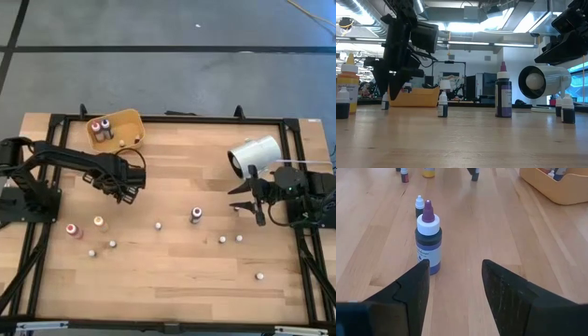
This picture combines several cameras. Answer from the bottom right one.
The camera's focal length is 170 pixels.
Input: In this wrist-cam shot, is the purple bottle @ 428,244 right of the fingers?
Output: No
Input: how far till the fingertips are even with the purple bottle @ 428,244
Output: It's 3.9 in.
